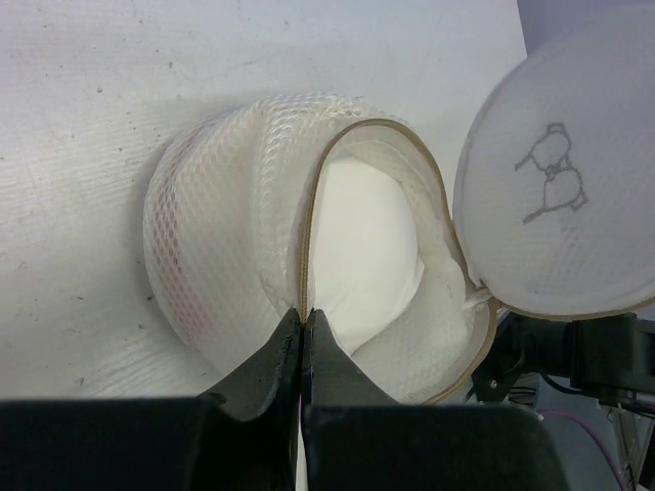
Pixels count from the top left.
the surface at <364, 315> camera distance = 7.6 in.
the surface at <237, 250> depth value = 6.6 in.
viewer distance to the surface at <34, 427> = 1.3 in.
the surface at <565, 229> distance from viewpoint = 7.2 in.
